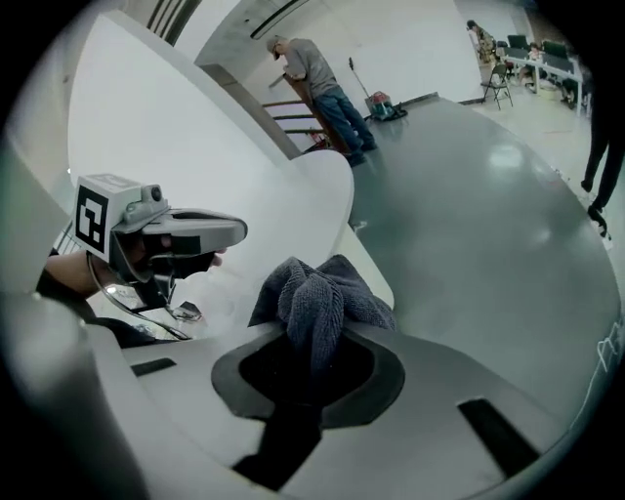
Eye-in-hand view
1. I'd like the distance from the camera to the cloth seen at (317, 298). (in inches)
3.3 inches
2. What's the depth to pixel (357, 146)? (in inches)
58.4 inches
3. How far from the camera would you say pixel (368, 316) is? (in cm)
9.1 centimetres
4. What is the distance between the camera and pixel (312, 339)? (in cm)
7.9 centimetres
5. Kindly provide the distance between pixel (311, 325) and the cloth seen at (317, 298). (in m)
0.017 metres
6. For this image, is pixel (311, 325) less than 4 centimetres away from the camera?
no
